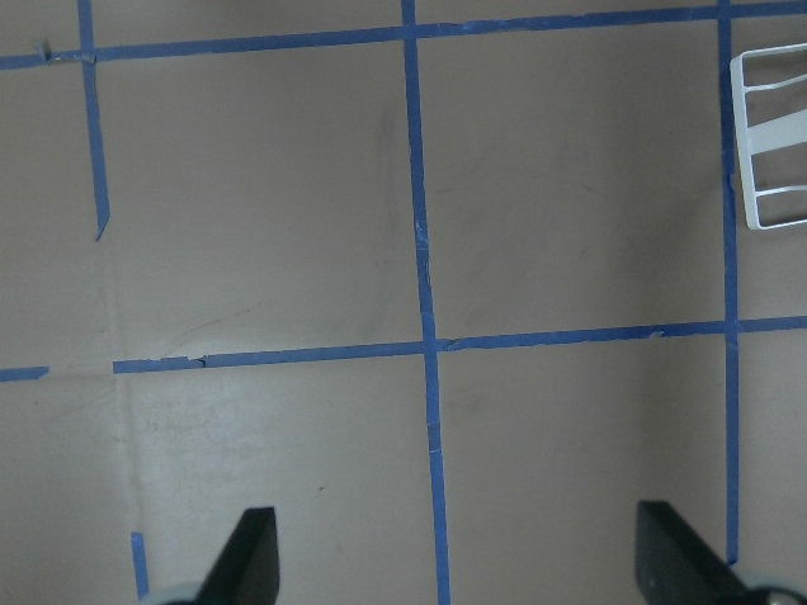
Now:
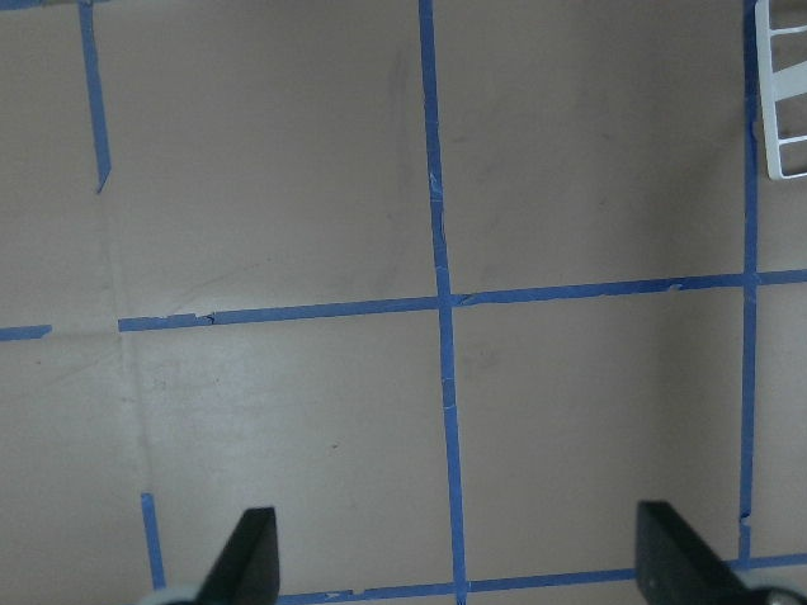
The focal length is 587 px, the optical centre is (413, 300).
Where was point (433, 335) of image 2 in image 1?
[419, 379]
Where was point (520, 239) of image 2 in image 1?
[504, 286]
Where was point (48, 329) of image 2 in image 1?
[46, 370]
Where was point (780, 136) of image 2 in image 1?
[757, 188]
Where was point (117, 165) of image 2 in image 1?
[116, 214]
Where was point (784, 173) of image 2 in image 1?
[762, 223]
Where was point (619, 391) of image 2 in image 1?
[603, 436]
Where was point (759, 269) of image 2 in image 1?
[740, 317]
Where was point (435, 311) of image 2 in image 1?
[421, 356]
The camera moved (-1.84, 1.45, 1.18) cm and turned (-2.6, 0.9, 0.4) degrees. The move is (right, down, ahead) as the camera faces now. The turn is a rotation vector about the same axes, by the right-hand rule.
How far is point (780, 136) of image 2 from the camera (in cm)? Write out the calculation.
In image 1: (757, 188)
Lens distortion: small
Corrected for the turn = (757, 188) rotated by (2.6, -0.9, -0.4) degrees = (747, 159)
Shift in x = 747 - 780 = -33 px
Pixels from centre = 747 - 413 = 334 px
Depth = (focal length * move right - pixels from centre * move ahead) / shift = (587 * (-1.84) - 334 * 1.18) / (-33) = (-1080.08 - 394.12) / (-33) = -1474.2 / (-33) = 44.7 cm
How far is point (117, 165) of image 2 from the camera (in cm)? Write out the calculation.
In image 1: (116, 214)
Lens distortion: small
Corrected for the turn = (116, 214) rotated by (2.6, -0.9, -0.4) degrees = (101, 188)
Shift in y = 188 - 165 = 23 px
Pixels from centre = 188 - 300 = -112 px
Depth = (focal length * move down - pixels from centre * move ahead) / shift = (587 * 1.45 - (-112) * 1.18) / 23 = (851.15 - (-132.16)) / 23 = 983.31 / 23 = 42.8 cm
